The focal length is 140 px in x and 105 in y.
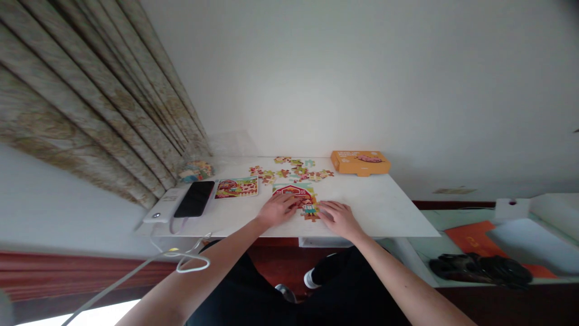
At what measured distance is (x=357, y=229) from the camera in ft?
1.255

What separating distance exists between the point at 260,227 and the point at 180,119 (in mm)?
558

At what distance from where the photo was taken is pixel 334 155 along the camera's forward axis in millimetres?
674

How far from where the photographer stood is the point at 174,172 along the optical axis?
0.538 meters

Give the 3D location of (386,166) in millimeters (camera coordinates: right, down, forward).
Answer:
(445, 20, 633)

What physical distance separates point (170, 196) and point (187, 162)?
0.173 meters

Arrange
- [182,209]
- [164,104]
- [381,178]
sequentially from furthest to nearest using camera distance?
[381,178], [182,209], [164,104]

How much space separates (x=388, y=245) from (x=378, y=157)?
0.535 m

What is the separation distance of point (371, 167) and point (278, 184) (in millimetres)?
415

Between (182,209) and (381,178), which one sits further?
(381,178)

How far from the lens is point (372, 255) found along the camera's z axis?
33.6cm

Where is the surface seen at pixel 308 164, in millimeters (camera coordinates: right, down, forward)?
(103, 8, 677)

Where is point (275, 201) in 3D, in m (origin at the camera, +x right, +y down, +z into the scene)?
(-0.036, 0.155, 0.438)

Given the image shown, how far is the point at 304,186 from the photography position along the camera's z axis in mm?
564

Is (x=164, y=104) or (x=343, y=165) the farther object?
(x=343, y=165)

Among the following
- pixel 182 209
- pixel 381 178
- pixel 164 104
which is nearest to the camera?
pixel 164 104

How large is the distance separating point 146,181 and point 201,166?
190mm

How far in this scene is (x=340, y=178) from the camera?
0.606 metres

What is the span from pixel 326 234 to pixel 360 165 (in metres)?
0.396

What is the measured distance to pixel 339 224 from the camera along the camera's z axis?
15.74 inches

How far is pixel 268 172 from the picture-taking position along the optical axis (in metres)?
0.633

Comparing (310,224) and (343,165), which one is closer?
(310,224)

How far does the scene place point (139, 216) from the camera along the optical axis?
0.437 meters
